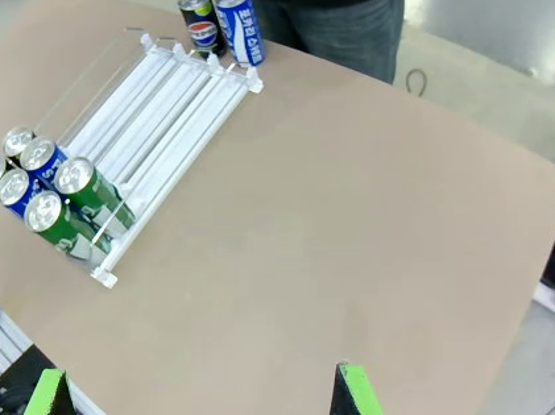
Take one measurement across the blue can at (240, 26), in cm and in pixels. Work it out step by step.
True span ~ 5.6 cm
Edges: (222, 32), (258, 21)
Apparent span = sqrt((258 - 222)**2 + (32 - 21)**2) = 38 px
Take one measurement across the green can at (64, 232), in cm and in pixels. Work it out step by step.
True span ~ 4.3 cm
Edges: (54, 244), (78, 217)
Apparent span = sqrt((78 - 54)**2 + (244 - 217)**2) = 36 px
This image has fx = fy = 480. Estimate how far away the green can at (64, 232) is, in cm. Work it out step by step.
Distance from the camera = focal length * true span / apparent span = 480 * 4.3 / 36 = 57.3 cm
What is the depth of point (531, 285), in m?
0.48
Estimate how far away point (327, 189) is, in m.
0.61
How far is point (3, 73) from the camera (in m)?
0.93
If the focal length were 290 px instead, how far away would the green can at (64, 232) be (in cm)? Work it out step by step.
Distance from the camera = focal length * true span / apparent span = 290 * 4.3 / 36 = 34.6 cm
